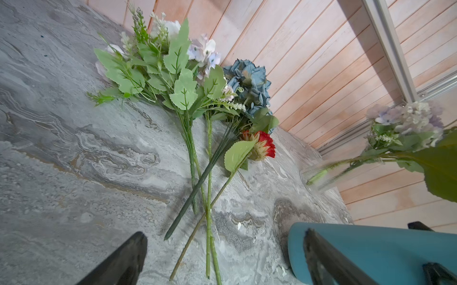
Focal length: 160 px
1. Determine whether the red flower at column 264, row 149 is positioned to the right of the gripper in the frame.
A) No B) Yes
B) Yes
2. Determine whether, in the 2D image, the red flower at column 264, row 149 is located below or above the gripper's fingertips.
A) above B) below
A) above
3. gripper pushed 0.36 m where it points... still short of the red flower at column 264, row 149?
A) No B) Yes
A) No
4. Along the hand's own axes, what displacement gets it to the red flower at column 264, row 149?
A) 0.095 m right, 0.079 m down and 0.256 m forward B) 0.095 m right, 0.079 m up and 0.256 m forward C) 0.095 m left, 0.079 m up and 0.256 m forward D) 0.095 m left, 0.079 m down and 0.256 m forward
A) 0.095 m right, 0.079 m down and 0.256 m forward
